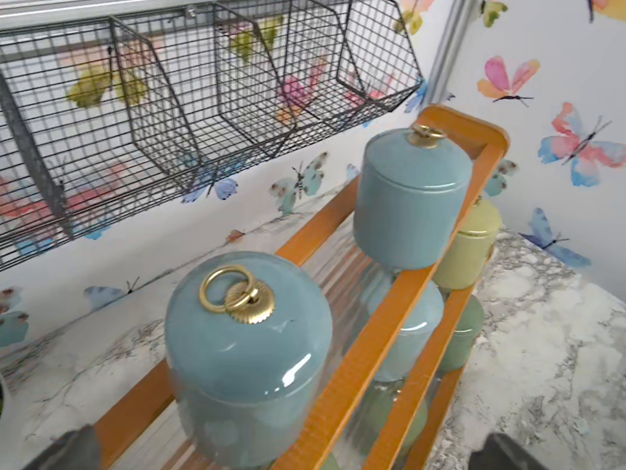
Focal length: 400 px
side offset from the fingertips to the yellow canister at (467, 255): 207 millimeters right
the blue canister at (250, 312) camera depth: 167 millimeters
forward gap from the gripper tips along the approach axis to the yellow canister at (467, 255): 317 millimeters
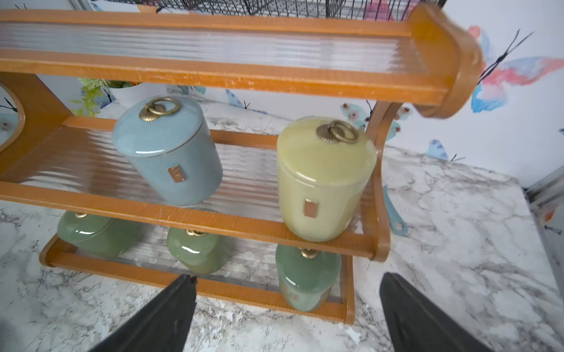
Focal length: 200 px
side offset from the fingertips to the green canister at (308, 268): 27 millimeters right
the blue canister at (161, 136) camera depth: 165 millimeters
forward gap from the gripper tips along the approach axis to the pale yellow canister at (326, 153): 74 millimeters
